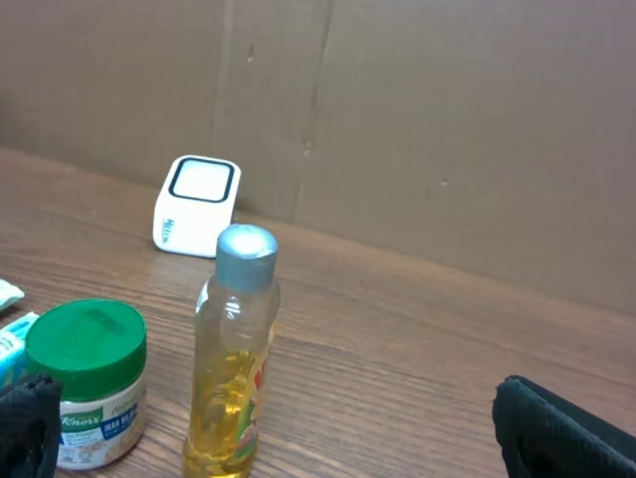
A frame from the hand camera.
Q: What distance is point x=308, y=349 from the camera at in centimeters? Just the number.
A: 40.0
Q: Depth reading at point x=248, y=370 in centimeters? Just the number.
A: 23.0
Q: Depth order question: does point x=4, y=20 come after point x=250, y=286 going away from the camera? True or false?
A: true
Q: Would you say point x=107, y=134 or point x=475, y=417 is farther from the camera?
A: point x=107, y=134
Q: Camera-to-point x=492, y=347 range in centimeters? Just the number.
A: 46.0
